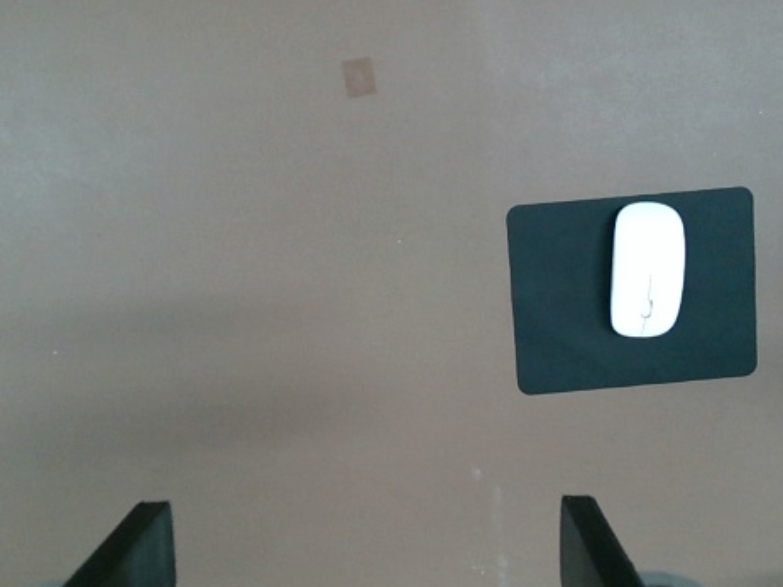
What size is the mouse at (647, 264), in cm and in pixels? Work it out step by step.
Actual span ≈ 11.2 cm
Opposite edges: (645, 338), (650, 202)
Apparent span = sqrt((650 - 645)^2 + (338 - 202)^2) = 136 px
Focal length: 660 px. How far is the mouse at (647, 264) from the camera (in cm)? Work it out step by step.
Distance = focal length * actual span / apparent span = 660 * 11.2 / 136 = 54.4 cm
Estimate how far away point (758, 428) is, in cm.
56.9
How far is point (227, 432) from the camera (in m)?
0.565
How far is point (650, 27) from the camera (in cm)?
52.8
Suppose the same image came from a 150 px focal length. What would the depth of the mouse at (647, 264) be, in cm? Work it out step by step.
Distance = focal length * actual span / apparent span = 150 * 11.2 / 136 = 12.4 cm
